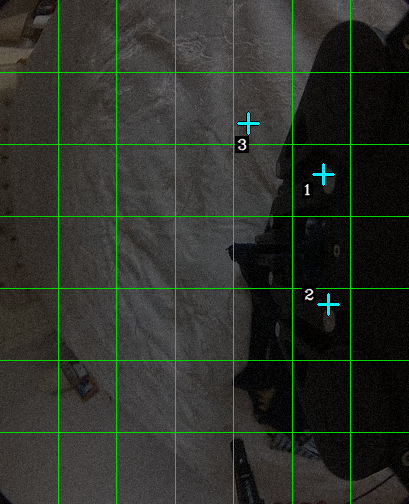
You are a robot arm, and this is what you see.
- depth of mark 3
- 19 centimetres
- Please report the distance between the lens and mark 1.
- 6 centimetres
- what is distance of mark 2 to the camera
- 6 centimetres
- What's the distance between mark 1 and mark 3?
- 16 centimetres
